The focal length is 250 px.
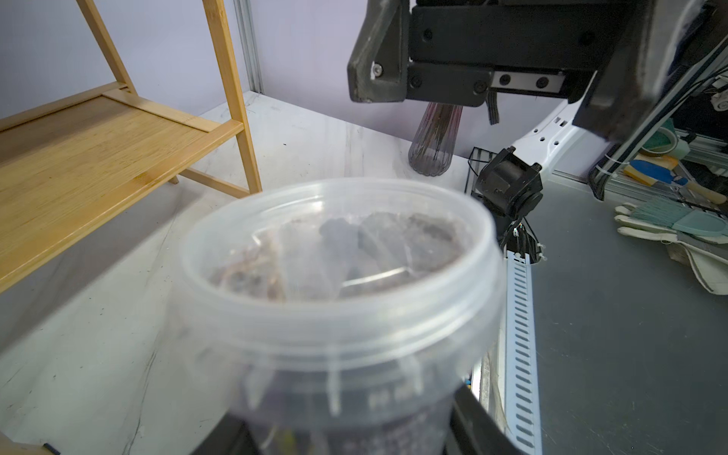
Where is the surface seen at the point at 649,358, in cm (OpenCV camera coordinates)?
(41.7, 18.0, 36.5)

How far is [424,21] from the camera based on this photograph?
15.2 cm

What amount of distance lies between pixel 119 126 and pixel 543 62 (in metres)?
0.435

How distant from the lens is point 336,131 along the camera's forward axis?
70.9 centimetres

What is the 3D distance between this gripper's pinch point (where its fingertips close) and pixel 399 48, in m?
0.157

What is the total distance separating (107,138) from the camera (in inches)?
11.67

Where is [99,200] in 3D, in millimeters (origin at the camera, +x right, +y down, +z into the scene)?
(-229, -20, 225)

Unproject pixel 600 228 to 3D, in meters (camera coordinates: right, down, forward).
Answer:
(0.522, 0.007, 0.549)

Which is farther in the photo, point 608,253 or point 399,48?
point 608,253

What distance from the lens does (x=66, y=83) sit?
461mm

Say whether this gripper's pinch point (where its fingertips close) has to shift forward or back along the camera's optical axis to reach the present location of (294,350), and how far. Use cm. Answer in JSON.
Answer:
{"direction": "back", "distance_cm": 3.0}

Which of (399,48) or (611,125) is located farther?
(399,48)

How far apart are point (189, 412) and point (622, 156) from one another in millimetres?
970

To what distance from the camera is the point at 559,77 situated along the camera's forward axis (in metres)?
0.145

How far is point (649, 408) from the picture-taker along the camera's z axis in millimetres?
322

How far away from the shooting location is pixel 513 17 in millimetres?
134

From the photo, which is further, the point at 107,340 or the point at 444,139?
the point at 444,139

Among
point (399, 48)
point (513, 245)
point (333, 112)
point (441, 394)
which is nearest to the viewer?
point (441, 394)

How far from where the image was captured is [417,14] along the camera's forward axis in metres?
0.152

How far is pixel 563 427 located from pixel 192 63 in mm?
971

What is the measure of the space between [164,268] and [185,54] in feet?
1.747

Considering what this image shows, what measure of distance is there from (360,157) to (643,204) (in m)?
0.694

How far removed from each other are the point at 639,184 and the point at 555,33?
0.863m

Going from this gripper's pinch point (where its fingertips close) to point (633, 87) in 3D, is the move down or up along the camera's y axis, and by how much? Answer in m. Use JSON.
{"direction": "up", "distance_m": 0.089}

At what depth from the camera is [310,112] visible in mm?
771

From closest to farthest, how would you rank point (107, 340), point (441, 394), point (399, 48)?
point (441, 394)
point (399, 48)
point (107, 340)

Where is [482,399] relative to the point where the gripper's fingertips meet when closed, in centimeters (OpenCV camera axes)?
(15.3, 15.1, 21.9)
